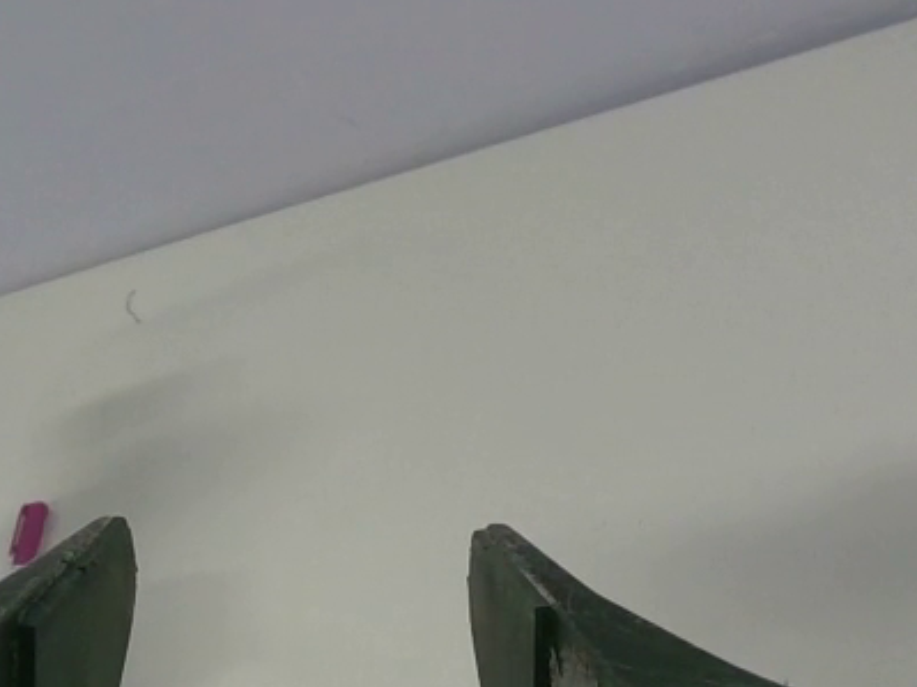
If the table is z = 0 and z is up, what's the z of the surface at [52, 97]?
approximately 4.9 inches

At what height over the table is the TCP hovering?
approximately 9.1 inches

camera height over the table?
approximately 13.8 inches

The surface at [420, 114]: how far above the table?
approximately 1.5 inches

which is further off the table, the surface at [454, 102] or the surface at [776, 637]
the surface at [454, 102]

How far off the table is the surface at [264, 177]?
approximately 1.1 inches

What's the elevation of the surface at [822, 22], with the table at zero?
approximately 0.6 inches

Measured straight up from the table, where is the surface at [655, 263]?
approximately 0.0 inches

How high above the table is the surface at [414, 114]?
approximately 1.5 inches

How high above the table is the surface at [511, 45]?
approximately 2.5 inches

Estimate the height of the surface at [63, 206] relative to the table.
approximately 2.1 inches

